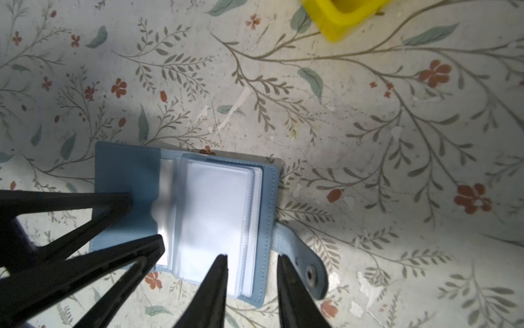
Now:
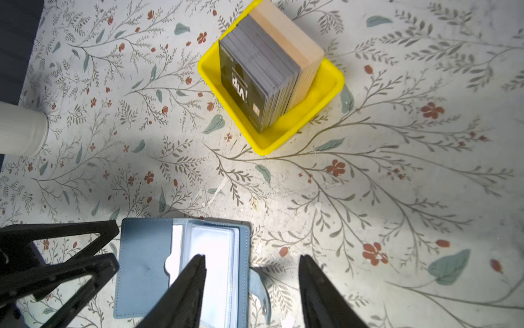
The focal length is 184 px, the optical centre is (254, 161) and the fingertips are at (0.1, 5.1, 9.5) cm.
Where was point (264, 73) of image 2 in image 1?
out of view
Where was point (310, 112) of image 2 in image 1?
out of view
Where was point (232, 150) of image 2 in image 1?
[259, 43]
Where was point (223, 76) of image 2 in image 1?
out of view
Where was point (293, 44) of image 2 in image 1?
out of view
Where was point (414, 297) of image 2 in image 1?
[518, 253]
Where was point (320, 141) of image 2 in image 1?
[414, 29]
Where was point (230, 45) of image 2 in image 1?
out of view
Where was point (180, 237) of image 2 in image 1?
[171, 178]
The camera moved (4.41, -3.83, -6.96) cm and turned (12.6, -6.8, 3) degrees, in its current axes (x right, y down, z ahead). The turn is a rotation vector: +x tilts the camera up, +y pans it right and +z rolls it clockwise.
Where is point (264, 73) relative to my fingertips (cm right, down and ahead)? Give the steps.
Match in image 1: out of view, so can't triangulate
Depth ≈ 16.4 cm
Right of the camera ≈ 0.9 cm
Down from the camera ≈ -7.3 cm
From the fingertips = (right, down, depth) - fingertips = (0.9, -7.3, 16.4) - (0.1, 5.1, 9.5) = (0.8, -12.4, 6.9) cm
Between the fingers? no
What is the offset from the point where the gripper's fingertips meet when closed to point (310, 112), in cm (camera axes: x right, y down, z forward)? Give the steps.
Match in image 1: out of view, so can't triangulate
Depth ≈ 16.0 cm
Right of the camera ≈ 5.0 cm
Down from the camera ≈ -3.9 cm
From the fingertips = (right, down, depth) - fingertips = (5.0, -3.9, 16.0) - (0.1, 5.1, 9.5) = (4.9, -9.0, 6.5) cm
Between the fingers? no
